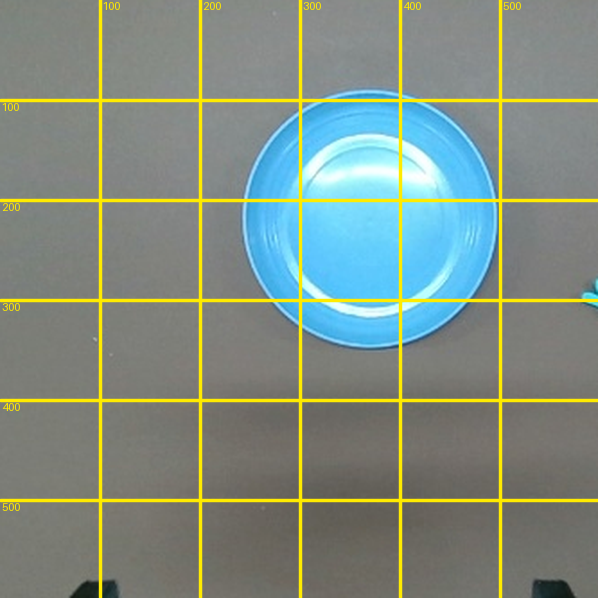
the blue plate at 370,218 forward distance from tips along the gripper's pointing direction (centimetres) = 40.3
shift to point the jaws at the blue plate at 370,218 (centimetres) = 0.9 to the right, 11.9 up
